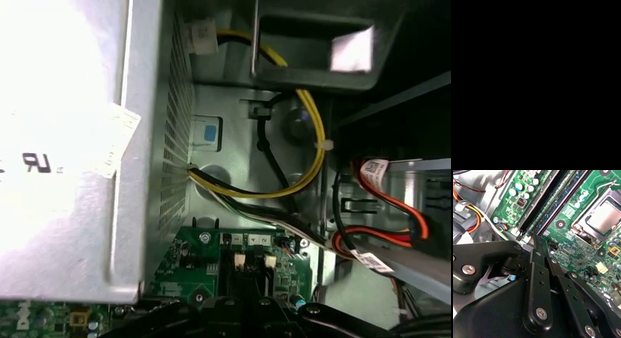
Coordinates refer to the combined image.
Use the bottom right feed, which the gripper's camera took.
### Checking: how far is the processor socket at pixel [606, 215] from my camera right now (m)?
Around 0.178 m

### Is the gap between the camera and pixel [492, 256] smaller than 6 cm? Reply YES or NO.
NO

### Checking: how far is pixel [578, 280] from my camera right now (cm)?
Around 12.1 cm

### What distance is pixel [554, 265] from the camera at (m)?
Around 0.128 m

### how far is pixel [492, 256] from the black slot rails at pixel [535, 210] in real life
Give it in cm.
Around 9.9 cm

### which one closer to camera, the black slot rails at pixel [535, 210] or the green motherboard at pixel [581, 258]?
The black slot rails

